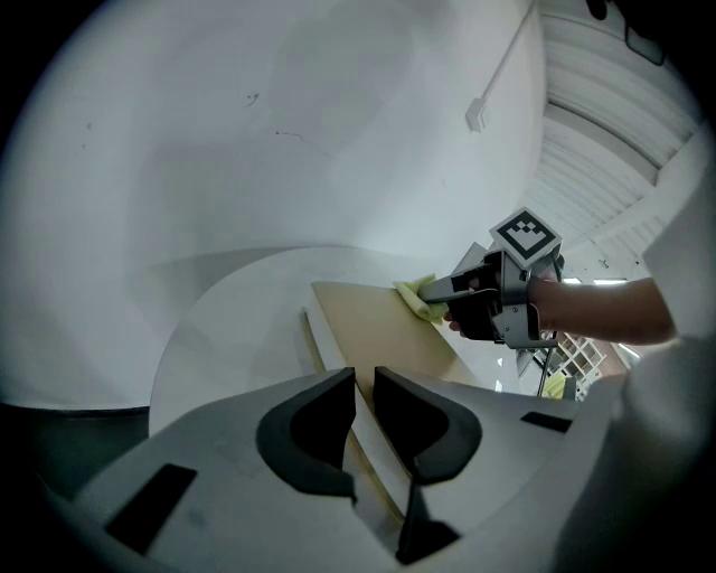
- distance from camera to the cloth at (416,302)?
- The depth is 229mm.
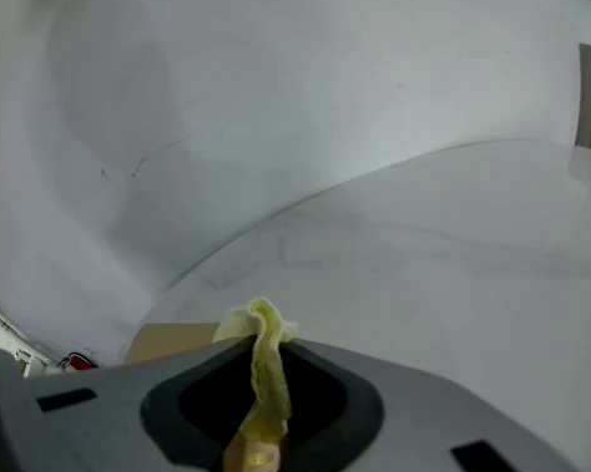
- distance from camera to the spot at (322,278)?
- The depth is 193mm.
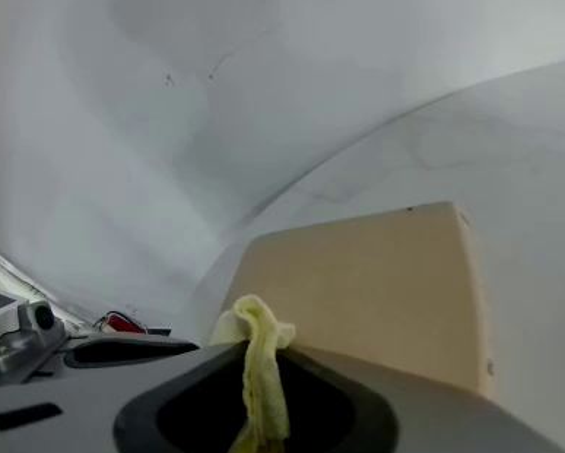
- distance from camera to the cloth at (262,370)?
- The depth is 87mm.
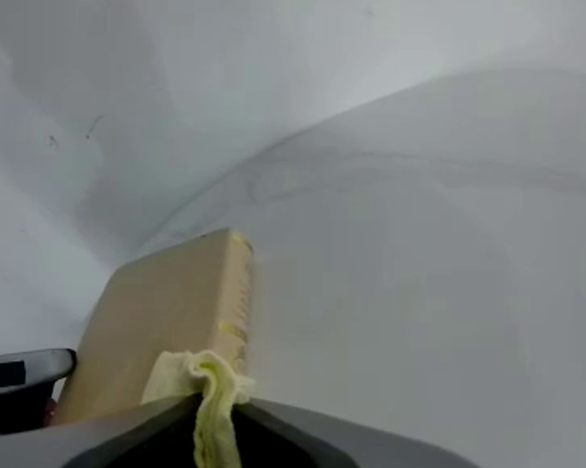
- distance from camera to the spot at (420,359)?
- The depth is 129mm.
